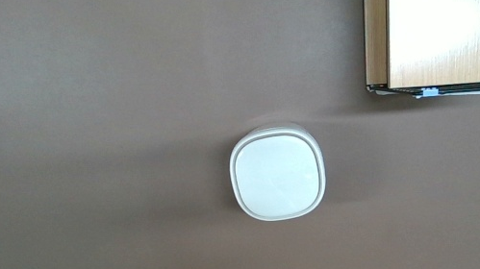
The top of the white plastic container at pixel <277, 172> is 14.1 cm above the table.
